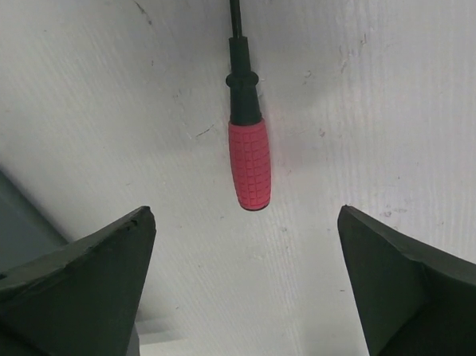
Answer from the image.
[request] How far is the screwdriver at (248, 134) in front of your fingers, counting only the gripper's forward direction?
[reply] about 0.045 m
